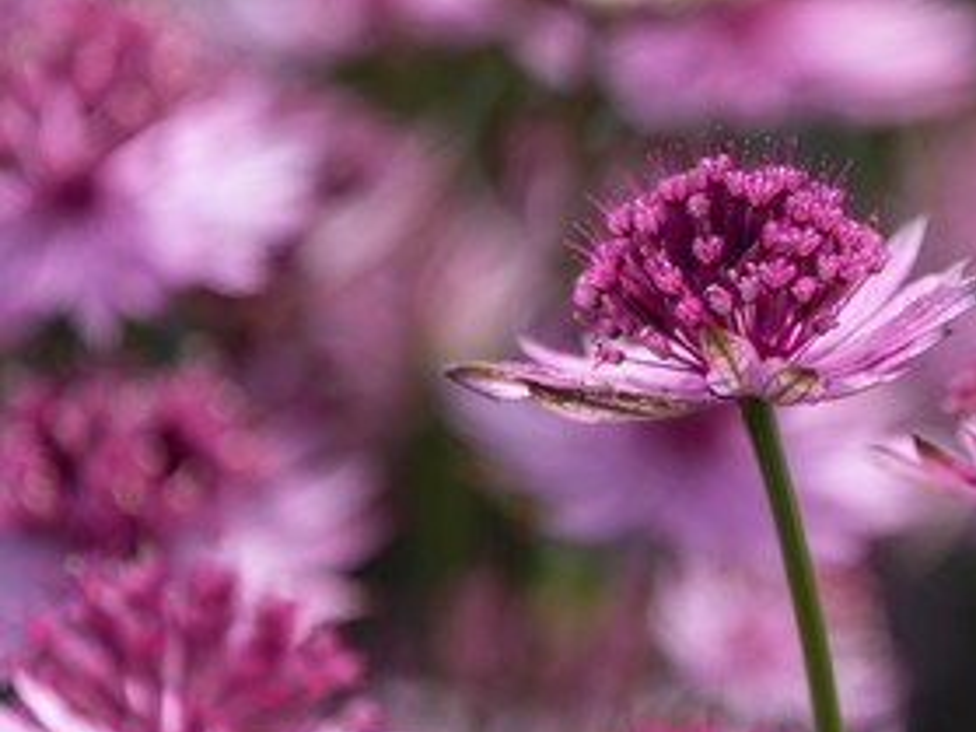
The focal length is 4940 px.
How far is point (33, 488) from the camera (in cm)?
36.0
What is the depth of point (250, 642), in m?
0.306
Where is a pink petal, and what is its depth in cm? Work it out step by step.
Position in the image: (582, 390)
Endpoints: (446, 373), (715, 401)
Span in the image = sqrt((715 - 446)**2 + (401 - 373)**2) = 270 px
True span ~ 1.5 cm
Depth = focal length * true span / span in the image = 4940 * 1.5 / 270 = 27.4 cm
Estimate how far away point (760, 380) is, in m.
0.277
